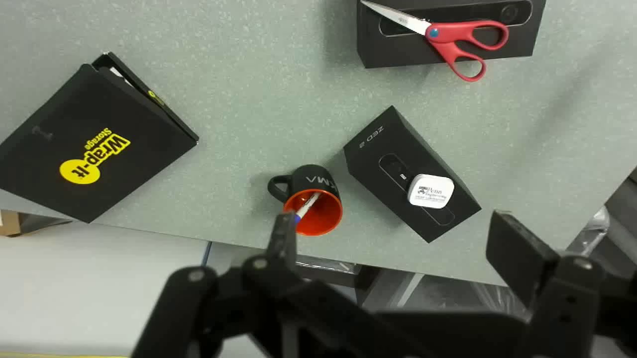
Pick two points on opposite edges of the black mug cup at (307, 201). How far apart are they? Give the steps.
Actual size ≈ 10.8 cm
Edges: (295, 170), (320, 234)
Apparent size = √((320 − 295)² + (234 − 170)²) = 69 px
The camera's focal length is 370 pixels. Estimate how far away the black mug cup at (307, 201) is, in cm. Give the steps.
Distance = focal length × actual size ÷ apparent size = 370 × 10.8 ÷ 69 = 57.9 cm
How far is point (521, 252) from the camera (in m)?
0.133
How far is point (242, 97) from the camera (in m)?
0.527
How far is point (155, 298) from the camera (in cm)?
87.7
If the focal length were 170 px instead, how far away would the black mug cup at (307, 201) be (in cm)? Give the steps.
Distance = focal length × actual size ÷ apparent size = 170 × 10.8 ÷ 69 = 26.6 cm
